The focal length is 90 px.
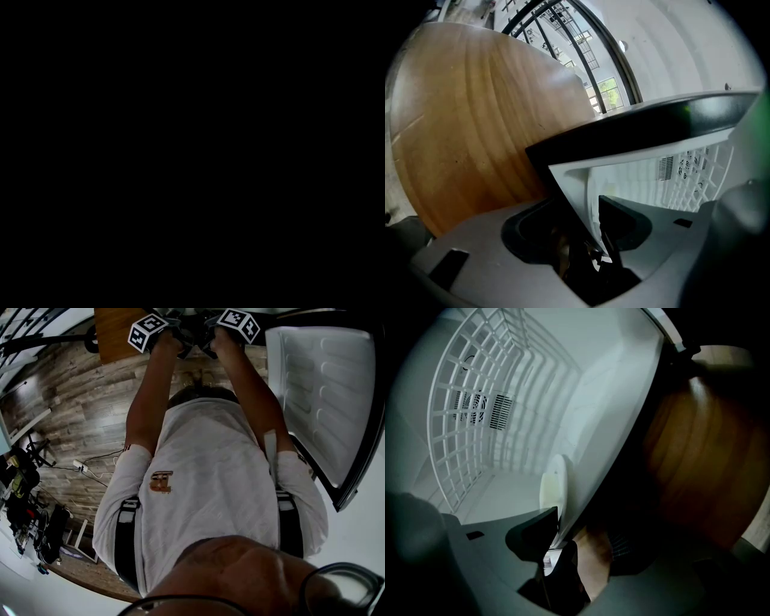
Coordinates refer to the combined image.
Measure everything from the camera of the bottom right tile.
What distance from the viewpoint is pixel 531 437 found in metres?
0.212

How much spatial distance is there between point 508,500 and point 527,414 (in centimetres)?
20.4

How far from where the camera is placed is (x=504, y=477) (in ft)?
0.671

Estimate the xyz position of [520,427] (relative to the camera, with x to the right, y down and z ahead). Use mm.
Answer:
(-142, -85, 192)

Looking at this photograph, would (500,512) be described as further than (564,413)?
No

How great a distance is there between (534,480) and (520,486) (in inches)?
1.87

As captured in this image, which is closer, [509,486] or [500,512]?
[500,512]

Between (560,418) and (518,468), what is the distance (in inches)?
7.24

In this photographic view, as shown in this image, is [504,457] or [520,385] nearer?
[520,385]

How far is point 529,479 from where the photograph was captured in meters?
0.243

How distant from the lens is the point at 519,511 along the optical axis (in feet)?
0.522

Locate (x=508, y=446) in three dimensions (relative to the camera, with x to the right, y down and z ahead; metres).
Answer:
(-0.182, -0.043, 0.200)

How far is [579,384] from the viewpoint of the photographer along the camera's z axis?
0.175 metres

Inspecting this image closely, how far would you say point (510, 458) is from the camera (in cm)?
21.5

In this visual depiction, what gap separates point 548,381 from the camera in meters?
0.162

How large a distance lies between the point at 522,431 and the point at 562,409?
0.116m

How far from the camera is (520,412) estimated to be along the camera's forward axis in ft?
0.577
